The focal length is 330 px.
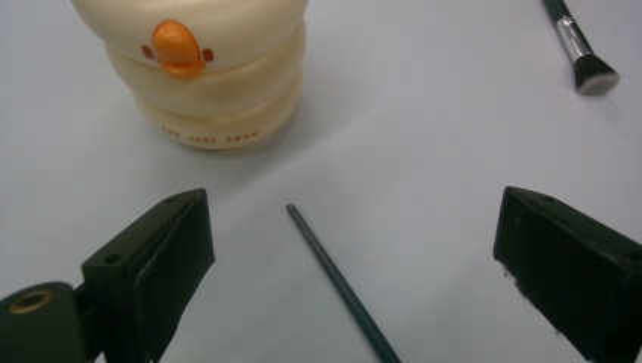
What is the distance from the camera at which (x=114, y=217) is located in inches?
7.10

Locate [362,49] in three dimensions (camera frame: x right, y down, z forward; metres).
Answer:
(0.032, -0.103, 0.253)

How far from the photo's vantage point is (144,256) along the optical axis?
0.066m

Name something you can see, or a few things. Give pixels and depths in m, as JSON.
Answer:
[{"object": "pencil", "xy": [341, 285], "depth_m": 0.176}]

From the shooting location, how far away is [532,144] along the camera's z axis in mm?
230

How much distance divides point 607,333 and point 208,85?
15.6 cm

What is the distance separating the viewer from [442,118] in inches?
9.14

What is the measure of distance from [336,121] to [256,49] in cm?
9.1

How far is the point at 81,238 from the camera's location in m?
0.174

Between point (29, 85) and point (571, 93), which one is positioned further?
point (571, 93)

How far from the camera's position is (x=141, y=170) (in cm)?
19.3

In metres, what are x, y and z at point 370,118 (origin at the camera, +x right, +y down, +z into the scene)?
(0.034, -0.043, 0.225)

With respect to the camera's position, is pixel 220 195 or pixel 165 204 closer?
pixel 165 204

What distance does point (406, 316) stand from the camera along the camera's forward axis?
17.3 centimetres

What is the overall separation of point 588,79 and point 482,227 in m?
0.157

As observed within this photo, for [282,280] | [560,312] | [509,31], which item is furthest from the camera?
[509,31]

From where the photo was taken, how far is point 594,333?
0.068 metres

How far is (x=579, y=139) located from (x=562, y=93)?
0.044m
